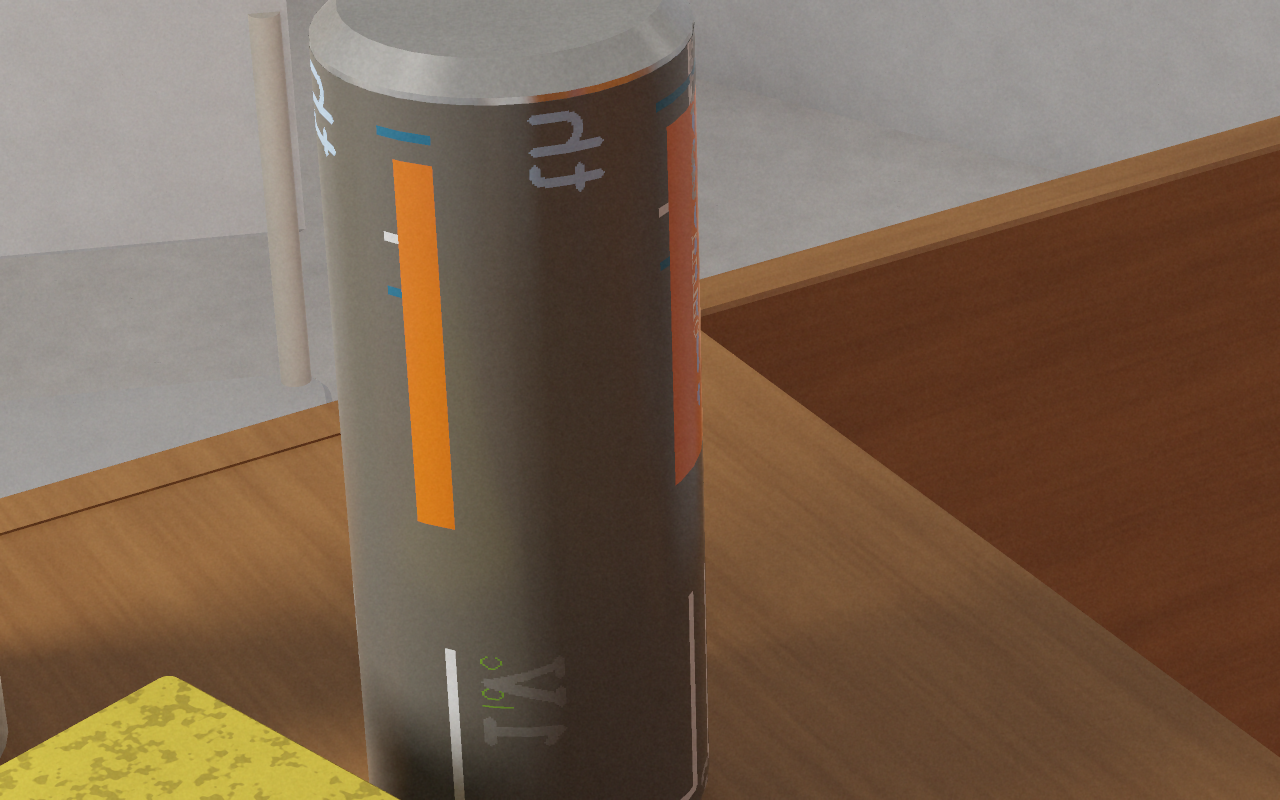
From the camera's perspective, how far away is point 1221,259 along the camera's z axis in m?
0.719

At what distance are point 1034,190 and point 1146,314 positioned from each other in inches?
1.64

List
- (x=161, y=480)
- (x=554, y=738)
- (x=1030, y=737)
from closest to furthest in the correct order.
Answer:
(x=554, y=738)
(x=1030, y=737)
(x=161, y=480)

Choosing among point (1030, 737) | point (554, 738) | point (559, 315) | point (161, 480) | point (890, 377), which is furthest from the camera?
point (890, 377)

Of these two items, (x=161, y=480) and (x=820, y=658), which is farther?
(x=161, y=480)

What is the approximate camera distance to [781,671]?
0.534m

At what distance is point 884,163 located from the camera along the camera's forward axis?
4.435m

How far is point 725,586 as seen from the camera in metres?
0.558

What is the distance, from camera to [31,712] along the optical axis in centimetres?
52.9

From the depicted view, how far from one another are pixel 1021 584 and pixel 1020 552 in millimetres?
170

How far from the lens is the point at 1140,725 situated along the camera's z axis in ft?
1.697

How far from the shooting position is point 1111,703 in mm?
523

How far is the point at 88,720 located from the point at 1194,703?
18.0 cm

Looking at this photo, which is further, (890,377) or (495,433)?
(890,377)

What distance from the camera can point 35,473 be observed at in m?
2.805

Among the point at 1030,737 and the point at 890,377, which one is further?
the point at 890,377

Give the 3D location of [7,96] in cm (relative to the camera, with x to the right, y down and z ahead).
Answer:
(-54.5, -26.2, 277.2)

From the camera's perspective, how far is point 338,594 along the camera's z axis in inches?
22.00

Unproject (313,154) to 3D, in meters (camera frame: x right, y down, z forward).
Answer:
(-0.458, -0.345, 4.514)

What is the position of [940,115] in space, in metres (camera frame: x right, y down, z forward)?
(0.419, -0.396, 4.477)

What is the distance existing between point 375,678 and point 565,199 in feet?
0.294

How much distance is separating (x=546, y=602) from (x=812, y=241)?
148.96 inches

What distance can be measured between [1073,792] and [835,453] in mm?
113
